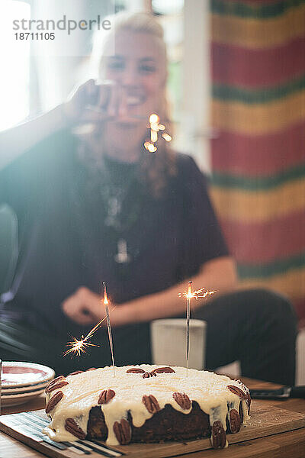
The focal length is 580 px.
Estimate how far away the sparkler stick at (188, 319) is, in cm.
69.7
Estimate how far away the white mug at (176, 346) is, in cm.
88.9
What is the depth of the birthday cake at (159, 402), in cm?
57.1
